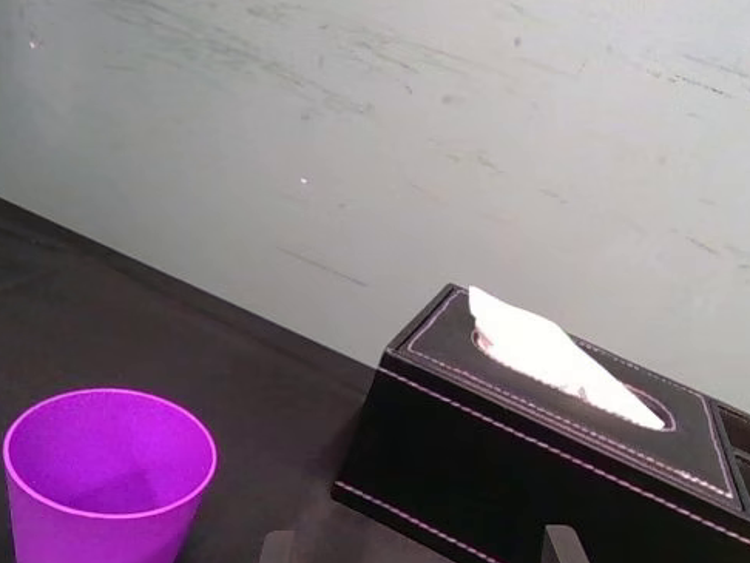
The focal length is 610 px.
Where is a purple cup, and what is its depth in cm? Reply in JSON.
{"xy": [105, 517], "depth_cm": 17.0}
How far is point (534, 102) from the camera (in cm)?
59.0
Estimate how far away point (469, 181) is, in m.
0.637
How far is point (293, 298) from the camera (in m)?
0.758
